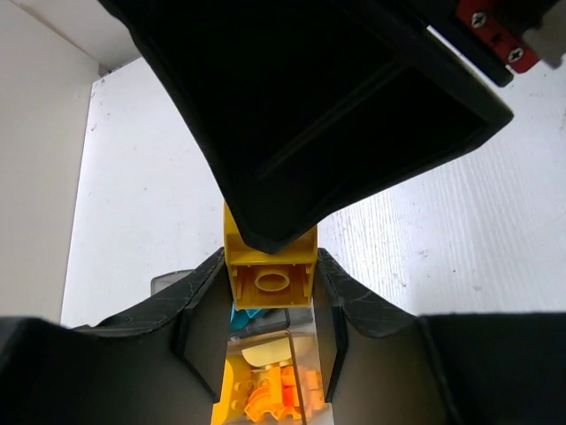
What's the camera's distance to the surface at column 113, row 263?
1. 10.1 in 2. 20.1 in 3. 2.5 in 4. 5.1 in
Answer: 2. 20.1 in
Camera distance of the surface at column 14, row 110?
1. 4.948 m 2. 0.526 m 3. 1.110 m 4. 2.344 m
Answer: 2. 0.526 m
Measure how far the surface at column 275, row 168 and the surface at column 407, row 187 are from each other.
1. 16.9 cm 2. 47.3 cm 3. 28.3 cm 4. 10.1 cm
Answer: 3. 28.3 cm
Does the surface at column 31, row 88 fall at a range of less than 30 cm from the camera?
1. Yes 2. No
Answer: 2. No
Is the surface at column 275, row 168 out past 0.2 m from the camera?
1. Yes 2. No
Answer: 2. No
